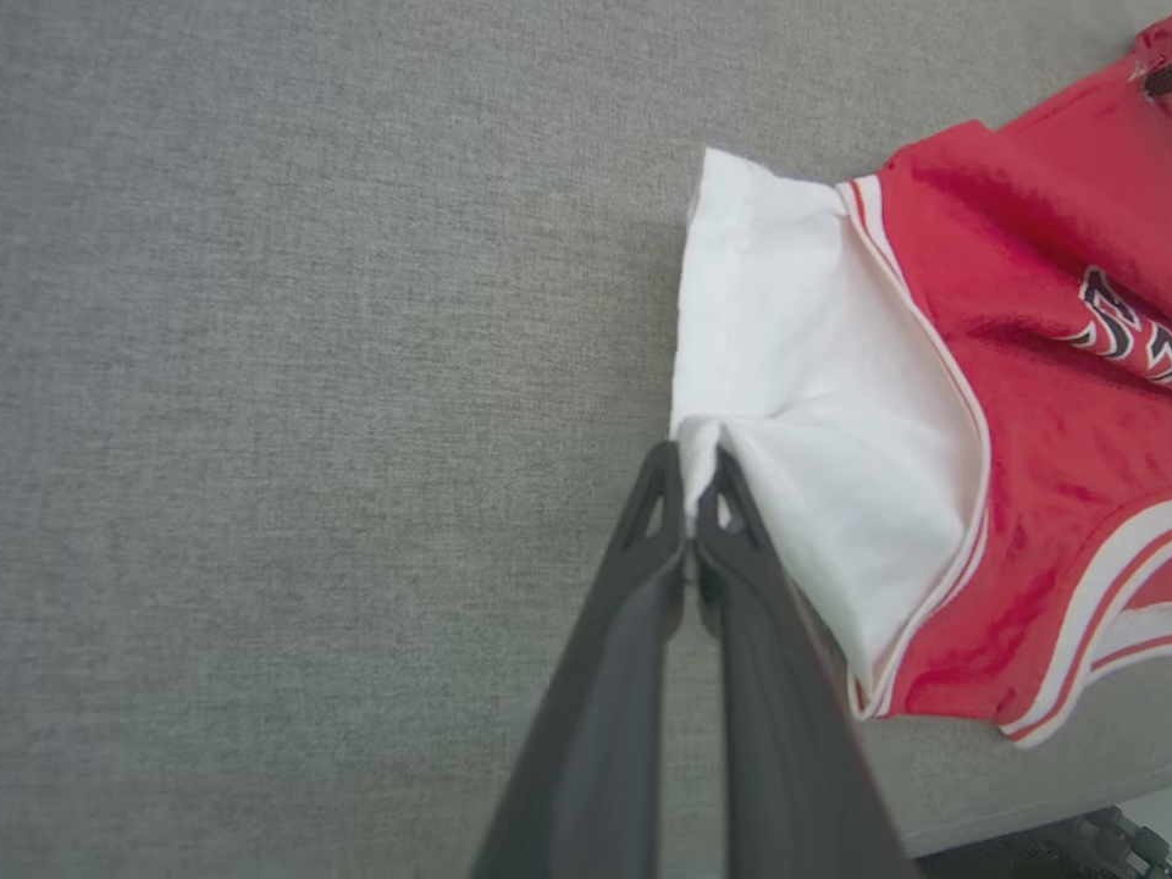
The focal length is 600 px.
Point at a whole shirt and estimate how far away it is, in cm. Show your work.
Location: (1105, 366)
Opposite edges: (976, 123), (1133, 663)
Size in pixels = √((1133 - 976)² + (663 - 123)²) = 562 px
Physical size ≈ 19.8 cm
Distance from the camera = focal length · physical size / size in pixels = 600 · 19.8 / 562 = 21.1 cm
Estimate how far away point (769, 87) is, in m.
0.199
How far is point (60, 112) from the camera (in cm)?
13.2
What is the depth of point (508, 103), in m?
0.168
